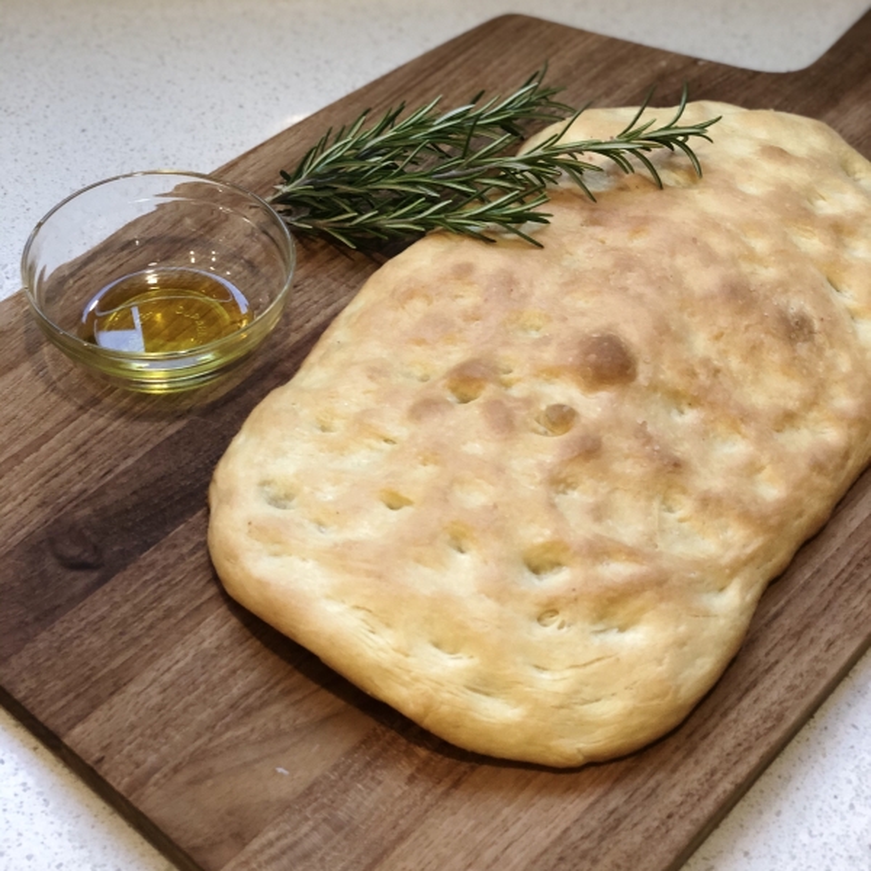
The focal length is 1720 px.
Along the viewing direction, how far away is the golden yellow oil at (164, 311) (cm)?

approx. 57.6 cm

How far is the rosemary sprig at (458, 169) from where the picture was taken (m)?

approx. 0.599 m

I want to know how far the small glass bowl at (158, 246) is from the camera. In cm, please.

approx. 59.8 cm

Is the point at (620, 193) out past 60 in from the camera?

no

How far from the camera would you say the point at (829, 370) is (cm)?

approx. 54.0 cm

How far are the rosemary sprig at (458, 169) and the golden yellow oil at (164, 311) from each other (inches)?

approx. 4.5 in

